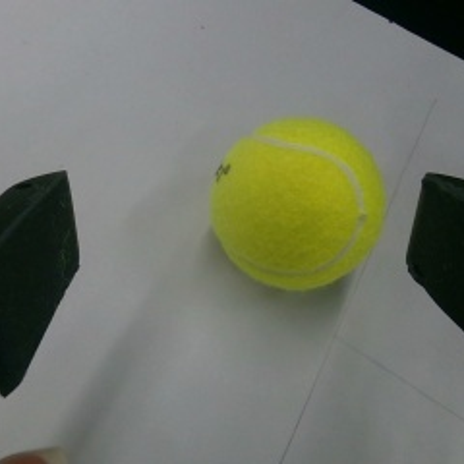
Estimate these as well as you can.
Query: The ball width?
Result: 6.3 centimeters
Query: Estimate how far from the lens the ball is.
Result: 13.6 centimeters
